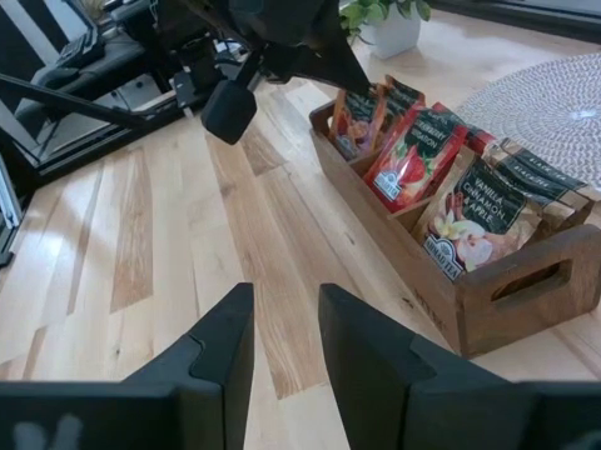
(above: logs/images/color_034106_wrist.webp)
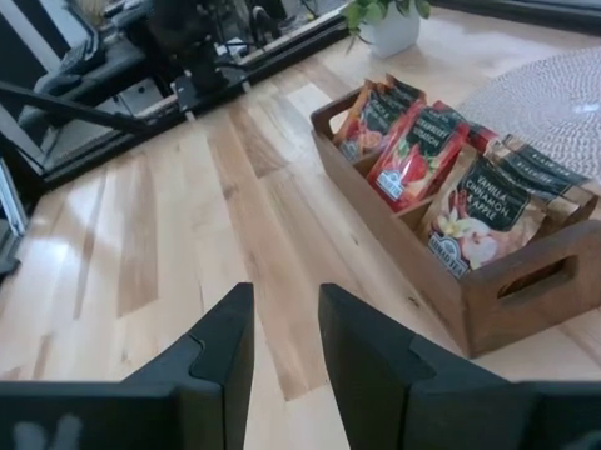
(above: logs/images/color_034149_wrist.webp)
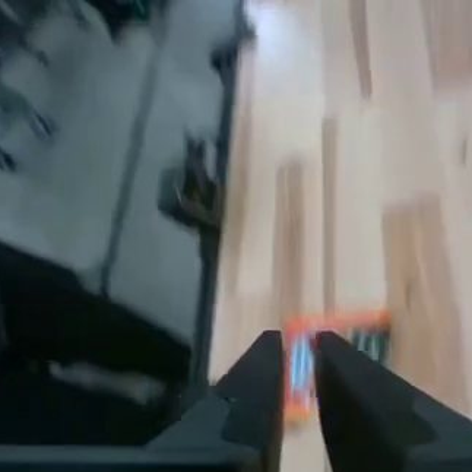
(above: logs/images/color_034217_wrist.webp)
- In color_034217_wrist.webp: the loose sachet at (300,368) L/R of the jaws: right
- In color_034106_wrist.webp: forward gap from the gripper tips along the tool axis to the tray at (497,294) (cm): 9
